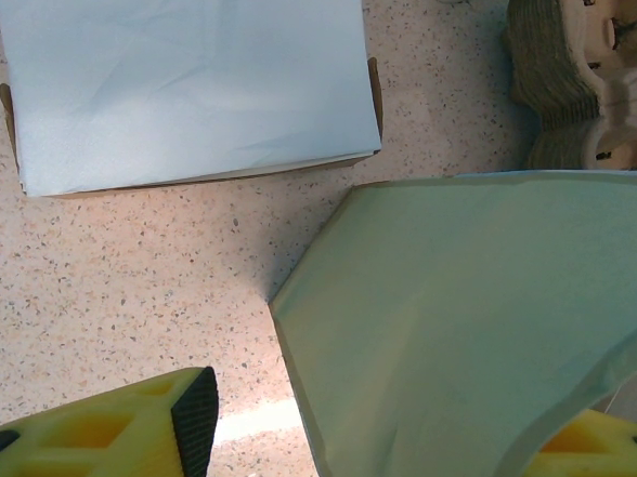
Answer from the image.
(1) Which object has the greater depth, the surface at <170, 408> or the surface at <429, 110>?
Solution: the surface at <429, 110>
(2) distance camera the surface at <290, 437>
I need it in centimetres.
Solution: 32 cm
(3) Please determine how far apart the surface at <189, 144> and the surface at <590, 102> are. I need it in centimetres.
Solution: 25 cm
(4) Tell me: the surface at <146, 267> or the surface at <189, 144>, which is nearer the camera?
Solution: the surface at <189, 144>
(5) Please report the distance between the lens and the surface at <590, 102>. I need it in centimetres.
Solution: 26 cm
